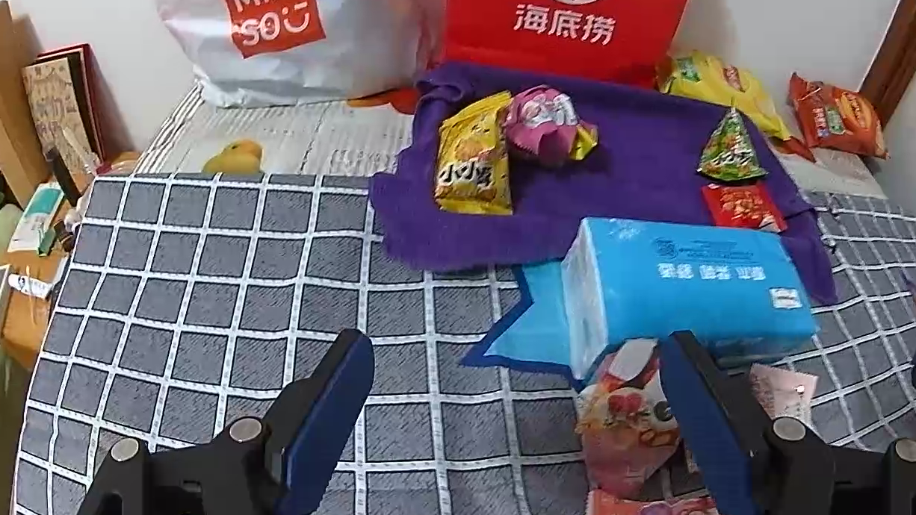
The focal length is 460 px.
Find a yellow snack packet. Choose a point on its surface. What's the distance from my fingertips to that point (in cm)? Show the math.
Where the fingertips would meet: pixel (516, 336), depth ≈ 13.1 cm
Yellow snack packet: pixel (472, 154), depth ≈ 29.7 cm
Forward = object depth - fingertip depth = 29.7 - 13.1 = 16.6 cm
Right of the fingertips ≈ -2.9 cm
Down from the fingertips ≈ -7.6 cm
Straight-line distance = √(forward² + right² + down²) = √(16.6² + (-2.9)² + (-7.6)²) = 18.5 cm
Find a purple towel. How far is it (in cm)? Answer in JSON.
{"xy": [638, 174], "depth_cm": 40.4}
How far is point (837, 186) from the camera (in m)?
0.47
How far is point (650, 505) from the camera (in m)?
0.19
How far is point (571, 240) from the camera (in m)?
0.31
